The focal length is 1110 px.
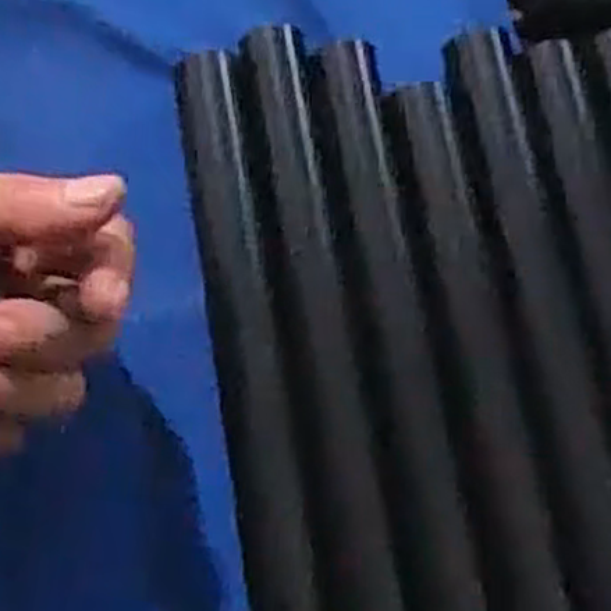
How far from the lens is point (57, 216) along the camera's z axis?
0.968 ft

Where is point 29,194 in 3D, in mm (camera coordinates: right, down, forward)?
(-76, -31, 300)

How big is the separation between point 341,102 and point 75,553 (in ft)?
0.61

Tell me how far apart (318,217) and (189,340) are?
67 millimetres

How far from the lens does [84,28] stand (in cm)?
41.4

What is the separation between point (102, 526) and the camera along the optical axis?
13.96 inches

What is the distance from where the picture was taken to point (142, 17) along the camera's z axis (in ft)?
1.37

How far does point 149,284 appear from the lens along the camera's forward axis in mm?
398

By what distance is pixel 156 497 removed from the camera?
1.174 feet

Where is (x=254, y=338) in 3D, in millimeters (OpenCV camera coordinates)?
(-19, 12, 402)

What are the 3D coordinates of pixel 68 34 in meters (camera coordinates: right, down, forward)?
(-0.090, -0.104, 0.412)

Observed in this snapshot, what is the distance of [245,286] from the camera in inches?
15.95

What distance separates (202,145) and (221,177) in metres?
0.01

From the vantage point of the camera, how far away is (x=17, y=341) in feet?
0.99

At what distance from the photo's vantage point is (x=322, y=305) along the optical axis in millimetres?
410
